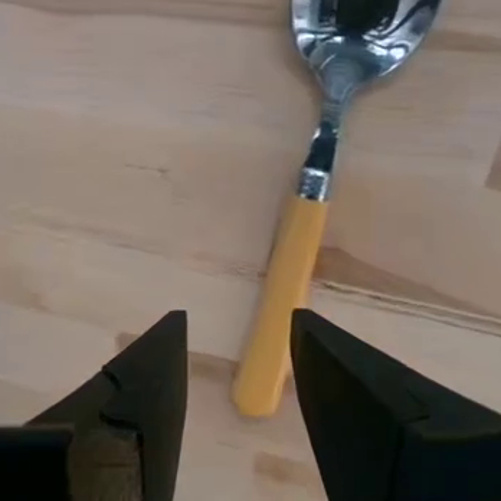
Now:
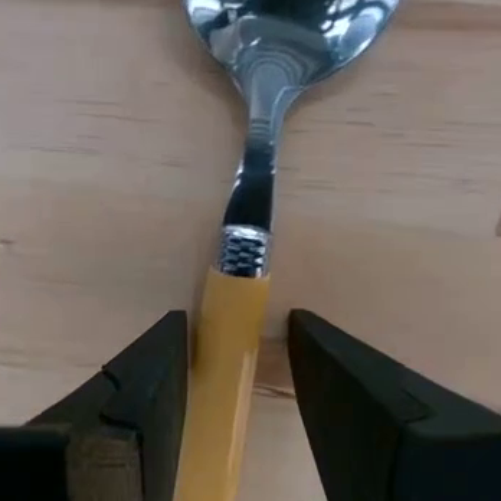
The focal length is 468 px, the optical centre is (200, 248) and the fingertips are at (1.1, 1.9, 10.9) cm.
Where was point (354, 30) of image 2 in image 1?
[396, 50]
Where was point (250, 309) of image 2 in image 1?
[314, 222]
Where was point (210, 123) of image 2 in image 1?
[300, 103]
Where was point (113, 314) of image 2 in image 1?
[227, 222]
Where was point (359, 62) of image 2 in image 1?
[398, 70]
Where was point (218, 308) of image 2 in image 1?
[292, 220]
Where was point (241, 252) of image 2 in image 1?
[311, 184]
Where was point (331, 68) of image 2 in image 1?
[381, 72]
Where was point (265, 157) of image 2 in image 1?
[330, 126]
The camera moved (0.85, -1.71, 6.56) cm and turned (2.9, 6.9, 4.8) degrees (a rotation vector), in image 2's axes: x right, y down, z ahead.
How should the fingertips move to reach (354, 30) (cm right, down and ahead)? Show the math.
In image 1: (396, 50)
Lens distortion: small
With the camera's turn undone = (396, 50) rotated by (-2.9, -6.9, -4.8) degrees = (315, 72)
Disparity in y = 72 - 30 = 42 px
Pixels from centre = 72 - 248 = -176 px
Depth = (focal length * move down - pixels from centre * move ahead) / disparity = (468 * (-1.71) - (-176) * 6.56) / 42 = (-800.28 - (-1154.56)) / 42 = 354.28 / 42 = 8.4 cm
Right of the camera = (x - centre x) * depth / focal length = (354 - 200) * 8.4 / 468 = 2.8 cm
Down from the camera = (y - centre y) * depth / focal length = (30 - 248) * 8.4 / 468 = -3.9 cm
Offset = (right, down, depth) - fingertips = (2.8, -3.9, 8.4) - (1.1, 1.9, 10.9) = (1.7, -5.8, -2.5) cm
Between the fingers? no
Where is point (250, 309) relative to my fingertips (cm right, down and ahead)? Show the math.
In image 1: (314, 222)
Lens distortion: small
With the camera's turn undone = (314, 222) rotated by (-2.9, -6.9, -4.8) degrees = (254, 239)
Disparity in y = 239 - 309 = -70 px
Pixels from centre = 239 - 248 = -9 px
Depth = (focal length * move down - pixels from centre * move ahead) / disparity = (468 * (-1.71) - (-9) * 6.56) / (-70) = (-800.28 - (-59.04)) / (-70) = -741.24 / (-70) = 10.6 cm
Right of the camera = (x - centre x) * depth / focal length = (250 - 200) * 10.6 / 468 = 1.1 cm
Down from the camera = (y - centre y) * depth / focal length = (309 - 248) * 10.6 / 468 = 1.4 cm
Offset = (right, down, depth) - fingertips = (1.1, 1.4, 10.6) - (1.1, 1.9, 10.9) = (0.0, -0.5, -0.3) cm
Between the fingers? yes
